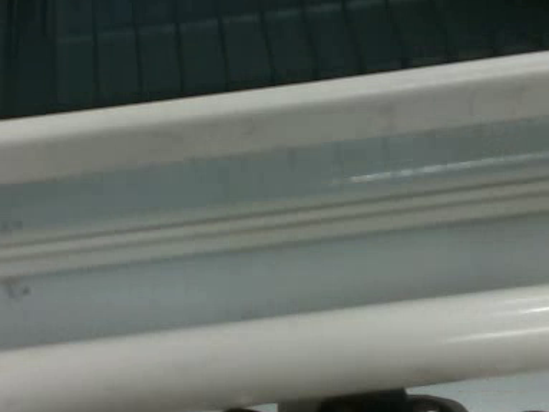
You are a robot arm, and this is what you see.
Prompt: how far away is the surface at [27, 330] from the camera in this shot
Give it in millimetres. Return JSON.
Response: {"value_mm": 426}

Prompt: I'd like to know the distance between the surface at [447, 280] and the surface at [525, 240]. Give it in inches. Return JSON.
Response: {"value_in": 1.9}

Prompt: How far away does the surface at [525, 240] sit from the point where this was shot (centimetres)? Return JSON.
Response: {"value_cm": 45.8}

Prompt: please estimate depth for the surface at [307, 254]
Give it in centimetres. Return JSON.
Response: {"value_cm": 45.2}

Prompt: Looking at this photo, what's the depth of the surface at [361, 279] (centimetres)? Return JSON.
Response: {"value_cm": 44.3}

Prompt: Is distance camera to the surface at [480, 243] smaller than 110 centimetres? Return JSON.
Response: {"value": true}

